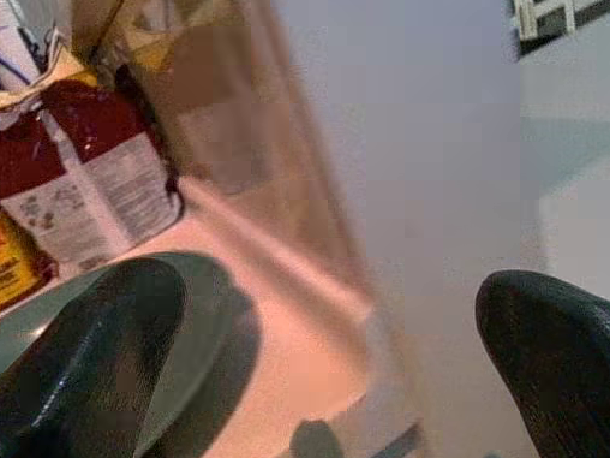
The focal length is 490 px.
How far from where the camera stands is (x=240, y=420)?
0.219 meters

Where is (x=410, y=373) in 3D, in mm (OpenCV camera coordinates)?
(44, 61, 206)

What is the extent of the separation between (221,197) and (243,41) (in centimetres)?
20.3

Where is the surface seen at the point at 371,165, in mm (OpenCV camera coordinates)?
(22, -21, 166)

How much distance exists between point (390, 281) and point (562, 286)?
10.5 centimetres

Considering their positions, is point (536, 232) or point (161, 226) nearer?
point (536, 232)

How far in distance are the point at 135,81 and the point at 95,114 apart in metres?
0.049

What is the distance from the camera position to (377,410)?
21.0cm

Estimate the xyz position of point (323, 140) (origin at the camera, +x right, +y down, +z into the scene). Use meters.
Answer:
(0.006, -0.028, 0.157)

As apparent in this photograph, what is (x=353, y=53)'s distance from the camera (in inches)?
5.93

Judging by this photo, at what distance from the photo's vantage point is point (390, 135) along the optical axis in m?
0.165

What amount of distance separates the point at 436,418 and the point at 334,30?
16.9 centimetres

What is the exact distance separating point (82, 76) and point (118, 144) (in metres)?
0.162

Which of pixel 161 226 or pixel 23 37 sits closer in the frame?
pixel 161 226

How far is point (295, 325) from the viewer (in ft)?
0.862

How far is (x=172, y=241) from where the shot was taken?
0.447 metres

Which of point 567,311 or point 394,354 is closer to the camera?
point 567,311

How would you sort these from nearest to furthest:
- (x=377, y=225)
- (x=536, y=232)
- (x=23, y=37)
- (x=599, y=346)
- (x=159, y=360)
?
1. (x=599, y=346)
2. (x=159, y=360)
3. (x=377, y=225)
4. (x=536, y=232)
5. (x=23, y=37)

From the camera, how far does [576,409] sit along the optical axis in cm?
7.3

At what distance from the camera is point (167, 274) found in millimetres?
94

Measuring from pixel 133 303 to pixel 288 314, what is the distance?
0.198 m

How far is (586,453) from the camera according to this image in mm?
71

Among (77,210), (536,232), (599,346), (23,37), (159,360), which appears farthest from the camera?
(23,37)
